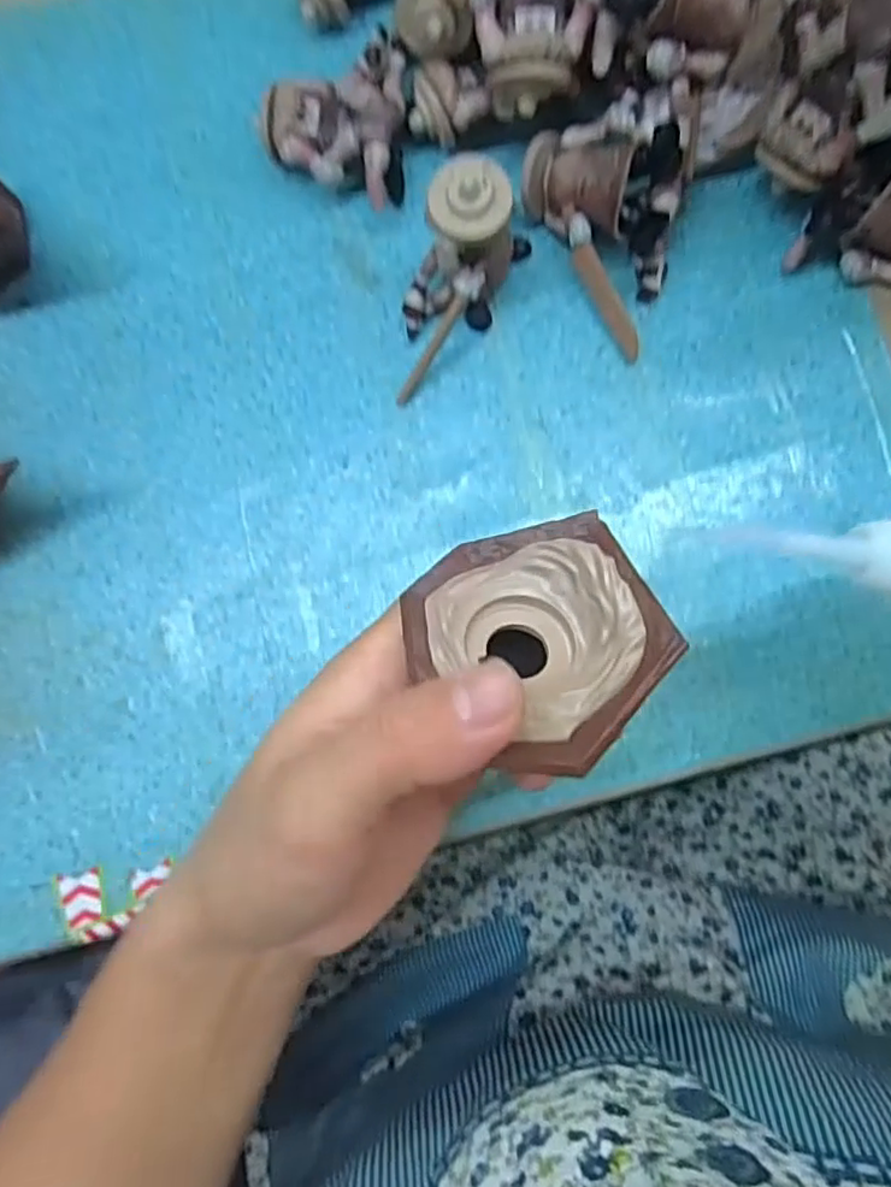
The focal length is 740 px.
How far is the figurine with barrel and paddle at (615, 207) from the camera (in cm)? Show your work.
Endpoints: (623, 127), (625, 360)
Real span ≈ 8.3 cm
Span in the image = sqrt((625 - 623)^2 + (360 - 127)^2) = 233 px
Distance from the camera = focal length * real span / span in the image = 740 * 8.3 / 233 = 26.4 cm
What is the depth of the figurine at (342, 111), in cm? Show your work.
Endpoints: (382, 30), (382, 208)
Real span ≈ 6.8 cm
Span in the image = 208 - 30 = 178 px
Distance from the camera = focal length * real span / span in the image = 740 * 6.8 / 178 = 28.3 cm
